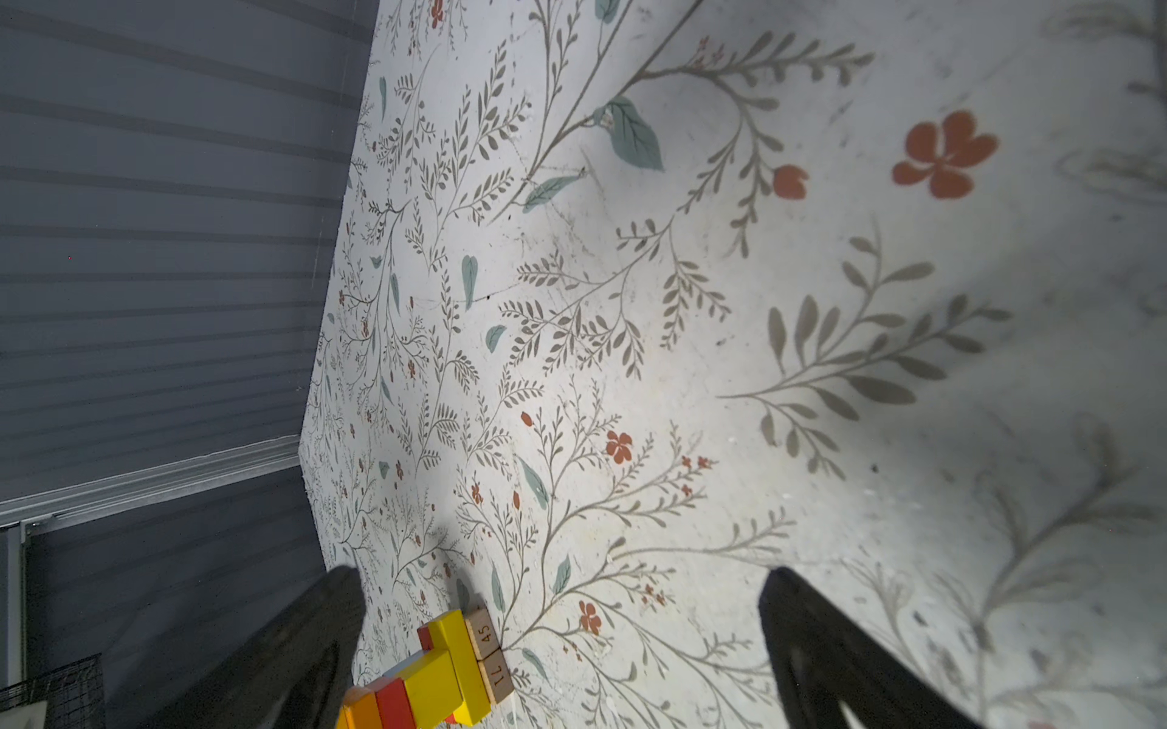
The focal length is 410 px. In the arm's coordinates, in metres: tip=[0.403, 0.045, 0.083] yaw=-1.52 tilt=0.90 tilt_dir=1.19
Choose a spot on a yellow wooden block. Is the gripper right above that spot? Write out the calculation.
Yellow wooden block: pixel (427, 677)
Where the gripper would land: (714, 490)
Error right in the image: about -0.158 m
Error up in the image: about -0.154 m
Image right, in the arm's axes = (cos(yaw), sin(yaw)) = (cos(-1.52), sin(-1.52)) = (0.051, -0.999)
Image up, in the arm's axes = (-sin(yaw), cos(yaw)) = (0.999, 0.051)
Move = error right * image right + error up * image up = -0.158 * (0.051, -0.999) + (-0.154) * (0.999, 0.051) = (-0.162, 0.150) m
New position = tip + move = (0.403, 0.045) + (-0.162, 0.150) = (0.241, 0.195) m
Distance to move = sqrt((-0.162)^2 + 0.150^2) = 0.221 m
Lined up (within 0.02 m)? 0.221 >= 0.02, so no
